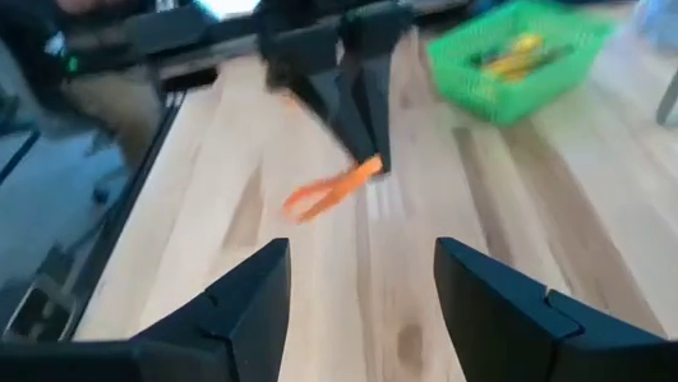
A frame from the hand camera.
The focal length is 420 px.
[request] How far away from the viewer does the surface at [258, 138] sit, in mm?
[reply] 454
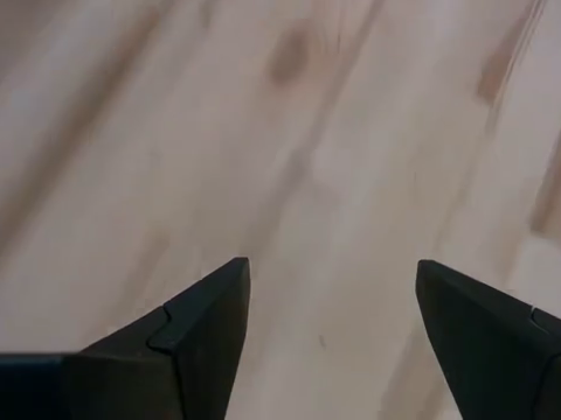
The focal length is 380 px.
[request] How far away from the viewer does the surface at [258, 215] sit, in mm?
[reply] 187
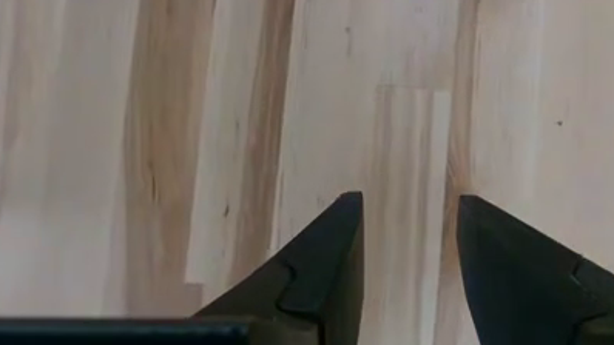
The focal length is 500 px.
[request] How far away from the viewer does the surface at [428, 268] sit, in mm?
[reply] 255
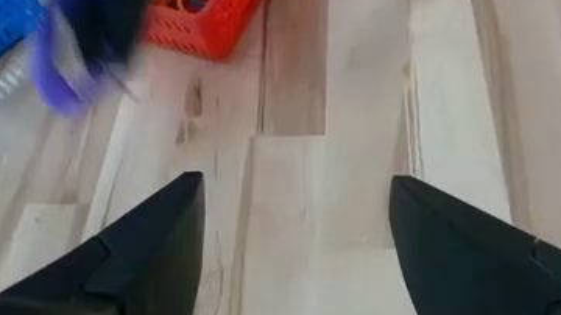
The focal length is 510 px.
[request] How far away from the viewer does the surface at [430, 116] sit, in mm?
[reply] 277
